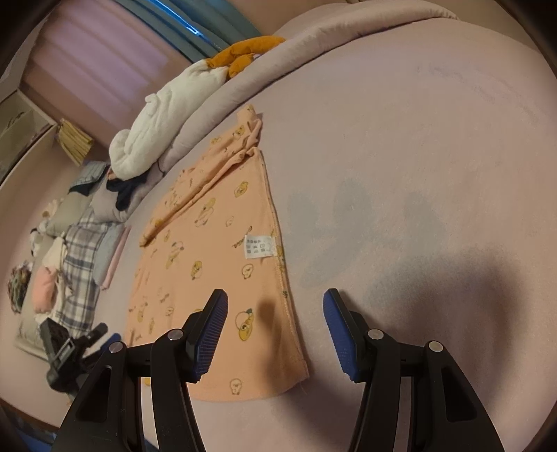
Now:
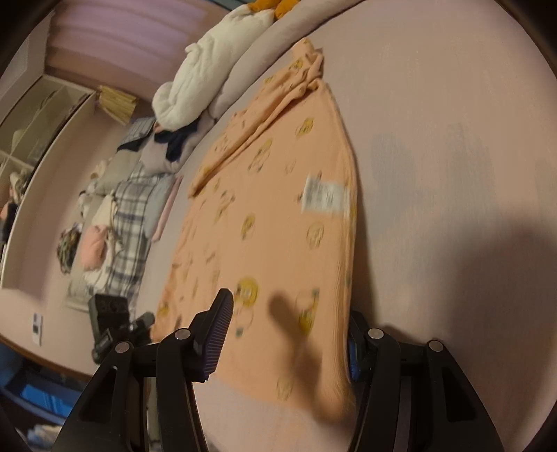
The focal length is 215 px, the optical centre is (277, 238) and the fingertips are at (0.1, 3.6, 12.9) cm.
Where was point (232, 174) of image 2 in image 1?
[180, 226]
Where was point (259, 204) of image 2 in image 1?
[205, 252]
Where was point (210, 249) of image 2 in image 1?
[164, 291]
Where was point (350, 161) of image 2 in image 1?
[273, 216]
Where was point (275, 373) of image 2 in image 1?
[228, 376]
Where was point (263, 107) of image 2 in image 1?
[209, 169]
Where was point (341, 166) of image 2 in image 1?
[267, 220]
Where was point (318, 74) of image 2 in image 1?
[255, 142]
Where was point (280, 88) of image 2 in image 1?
[224, 151]
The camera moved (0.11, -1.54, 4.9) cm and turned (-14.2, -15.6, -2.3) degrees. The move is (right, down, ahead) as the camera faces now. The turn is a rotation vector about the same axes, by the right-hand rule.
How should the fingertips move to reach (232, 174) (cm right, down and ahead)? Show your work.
Same point in image 1: (180, 226)
Lens distortion: too large to triangulate
Depth by eye ~ 29.0 cm
Right of the camera ~ -6.4 cm
Down from the camera ~ -9.2 cm
Offset = (right, down, depth) - fingertips = (-6.4, -9.2, 29.0) - (0.1, 3.6, 12.9) = (-6.5, -12.8, 16.1) cm
Would closing now pinch that exact spot? no
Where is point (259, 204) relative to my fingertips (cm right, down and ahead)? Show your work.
Same point in image 1: (205, 252)
Lens distortion: small
Without the rotation = (205, 252) rotated by (14.2, 15.6, 2.3) degrees = (266, 197)
Shift in x = 266 - 259 = 7 px, too small to triangulate
Depth by eye ~ 19.6 cm
Right of the camera = (x - centre x) * depth / focal length = (259 - 277) * 19.6 / 215 = -1.6 cm
Down from the camera = (y - centre y) * depth / focal length = (204 - 238) * 19.6 / 215 = -3.1 cm
Offset = (right, down, depth) - fingertips = (-1.6, -3.1, 19.6) - (0.1, 3.6, 12.9) = (-1.7, -6.7, 6.7) cm
Would closing now pinch that exact spot? no
